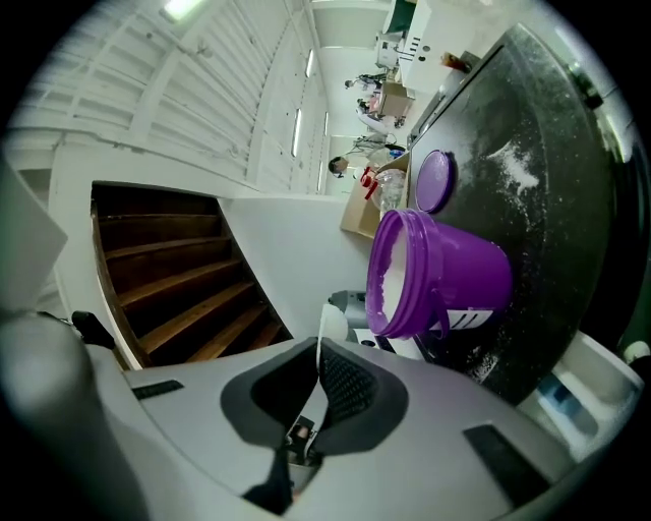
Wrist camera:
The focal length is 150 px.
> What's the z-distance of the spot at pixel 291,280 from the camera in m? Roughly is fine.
1.6
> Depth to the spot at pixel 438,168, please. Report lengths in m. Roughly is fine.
0.3
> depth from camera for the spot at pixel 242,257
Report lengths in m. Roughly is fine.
1.5
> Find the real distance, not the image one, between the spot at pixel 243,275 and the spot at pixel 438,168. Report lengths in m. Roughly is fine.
1.7
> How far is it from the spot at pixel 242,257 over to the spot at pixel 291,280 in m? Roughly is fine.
0.6
